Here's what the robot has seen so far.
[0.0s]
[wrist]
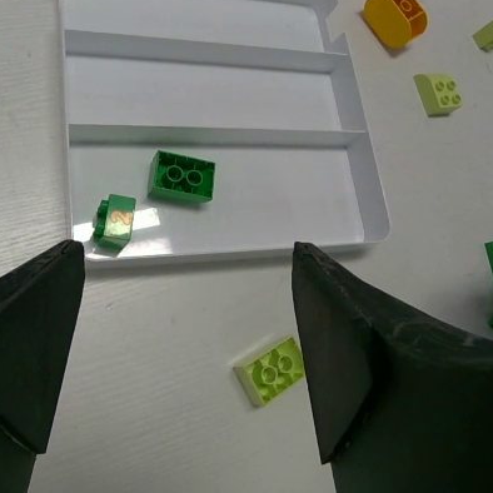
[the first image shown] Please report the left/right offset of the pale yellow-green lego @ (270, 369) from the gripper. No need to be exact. 5cm to the right
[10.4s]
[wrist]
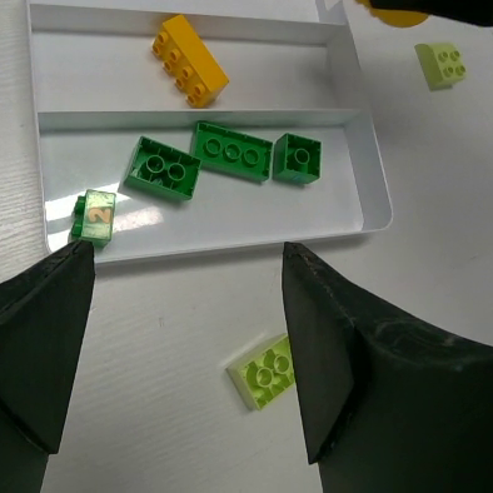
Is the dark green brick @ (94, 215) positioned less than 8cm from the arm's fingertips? no
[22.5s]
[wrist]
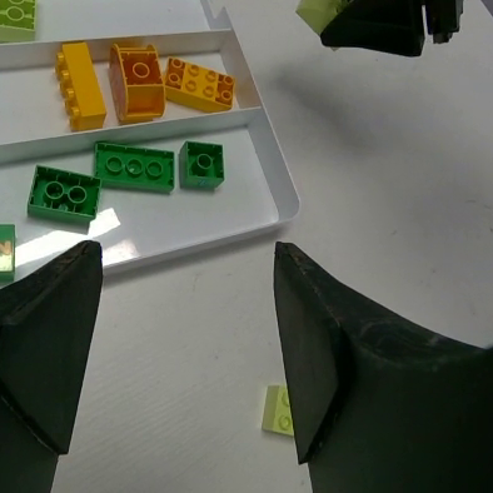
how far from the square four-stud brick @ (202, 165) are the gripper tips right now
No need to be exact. 26cm
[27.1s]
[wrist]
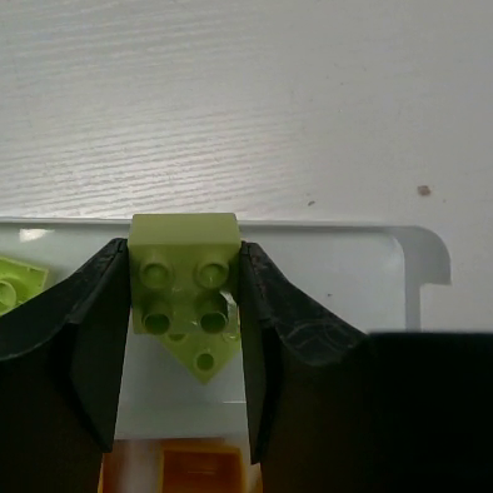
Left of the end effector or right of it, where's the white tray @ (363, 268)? right
